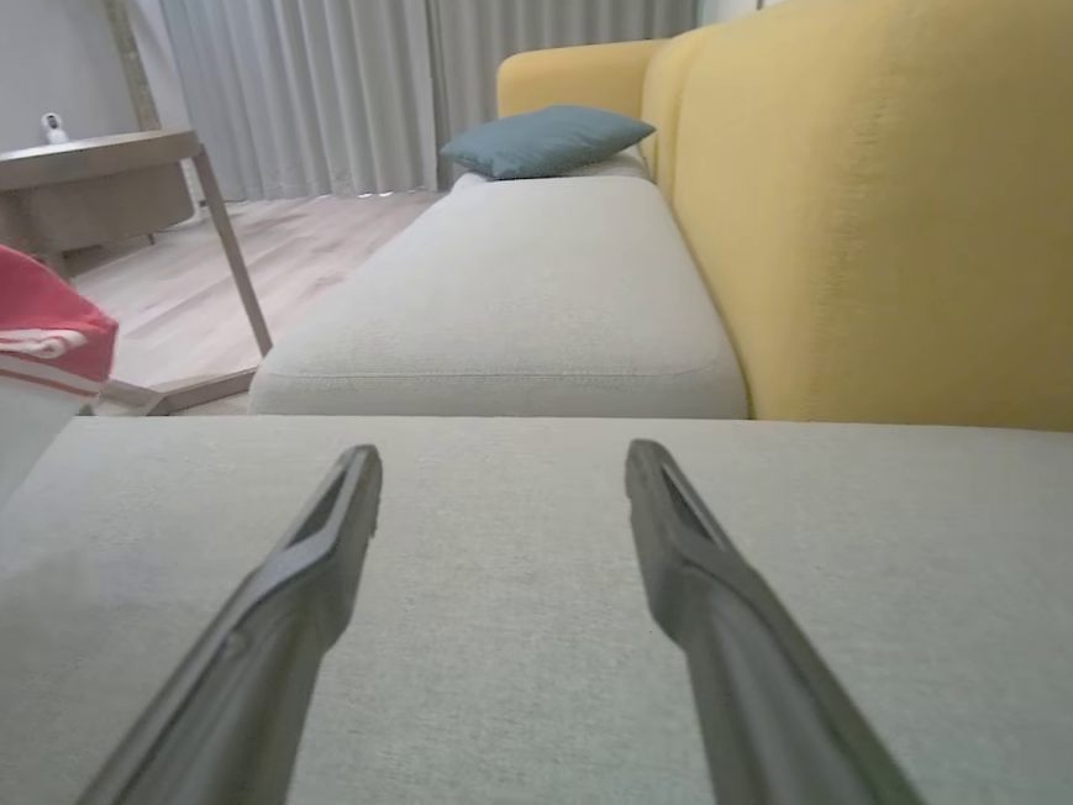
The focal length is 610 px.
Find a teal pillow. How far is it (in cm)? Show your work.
Pixel: (529, 146)
Opposite edges: (460, 164), (637, 120)
Size in the image = sqrt((637 - 460)^2 + (164 - 120)^2) = 182 px
Actual size ≈ 51.0 cm
Distance = focal length * actual size / size in the image = 610 * 51.0 / 182 = 170.9 cm
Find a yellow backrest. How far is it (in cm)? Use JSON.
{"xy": [963, 133], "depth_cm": 42.0}
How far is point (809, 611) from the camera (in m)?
0.28
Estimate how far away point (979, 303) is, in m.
0.47
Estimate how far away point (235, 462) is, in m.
0.44
